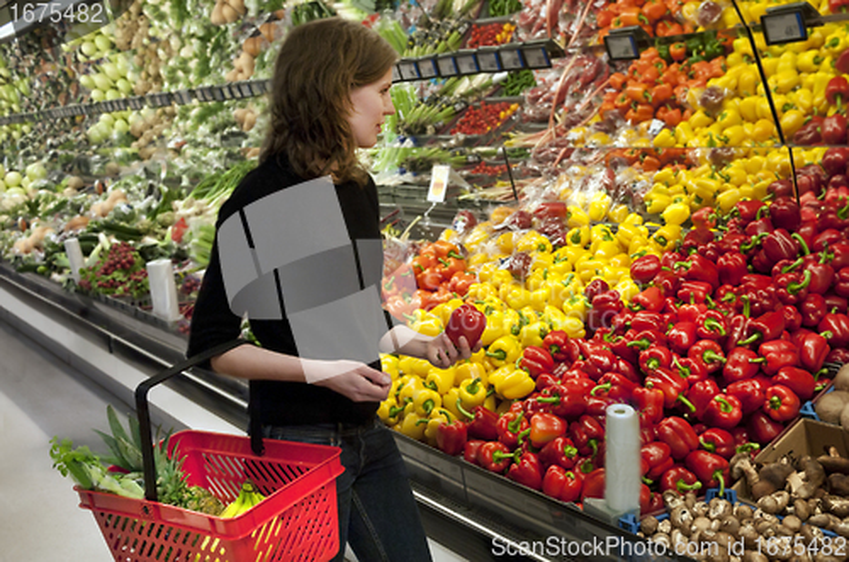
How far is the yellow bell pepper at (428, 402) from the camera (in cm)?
258.2
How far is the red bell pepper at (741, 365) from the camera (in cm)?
232.8
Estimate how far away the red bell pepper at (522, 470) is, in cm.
216.6
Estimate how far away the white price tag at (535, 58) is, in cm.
342.4
